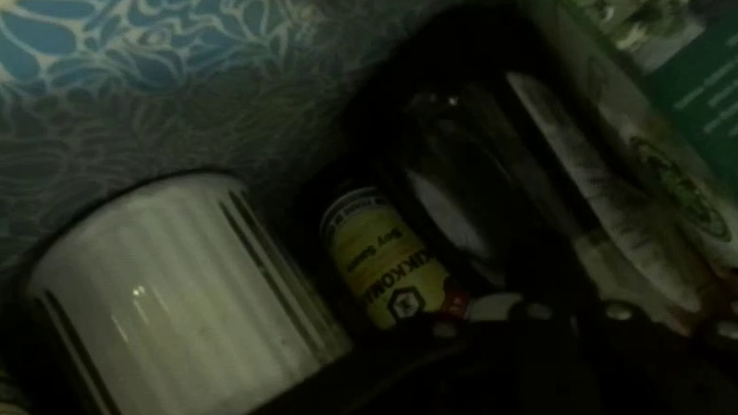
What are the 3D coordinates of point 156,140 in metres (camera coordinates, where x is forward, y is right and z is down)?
(0.170, -0.052, -0.017)

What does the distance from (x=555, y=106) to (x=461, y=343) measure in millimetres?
121

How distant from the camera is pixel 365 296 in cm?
23.4

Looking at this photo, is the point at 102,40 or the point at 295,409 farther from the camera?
the point at 102,40

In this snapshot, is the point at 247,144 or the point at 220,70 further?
the point at 247,144

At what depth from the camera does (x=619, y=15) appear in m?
0.17

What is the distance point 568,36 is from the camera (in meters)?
0.18

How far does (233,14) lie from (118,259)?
6.9 cm

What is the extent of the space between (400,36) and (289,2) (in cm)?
5.0

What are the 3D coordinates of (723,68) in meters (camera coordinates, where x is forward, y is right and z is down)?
(0.156, 0.084, -0.033)

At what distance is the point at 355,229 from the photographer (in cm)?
23.7

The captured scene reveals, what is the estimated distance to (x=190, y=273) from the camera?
0.17m

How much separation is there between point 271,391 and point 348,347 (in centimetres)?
3.1

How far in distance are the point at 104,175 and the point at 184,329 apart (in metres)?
0.04

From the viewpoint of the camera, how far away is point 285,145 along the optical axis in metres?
0.21

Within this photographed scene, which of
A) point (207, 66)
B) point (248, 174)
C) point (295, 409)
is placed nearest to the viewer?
point (295, 409)

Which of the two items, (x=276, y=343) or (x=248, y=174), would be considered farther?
(x=248, y=174)

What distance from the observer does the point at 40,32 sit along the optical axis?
124 mm

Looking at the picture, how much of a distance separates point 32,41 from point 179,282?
0.231ft

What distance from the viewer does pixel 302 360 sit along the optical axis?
0.575 feet

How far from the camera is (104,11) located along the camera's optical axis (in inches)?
5.03

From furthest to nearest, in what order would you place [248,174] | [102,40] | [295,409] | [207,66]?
[248,174] > [207,66] > [102,40] > [295,409]

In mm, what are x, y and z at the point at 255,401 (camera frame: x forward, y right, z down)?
(166, -27, 47)
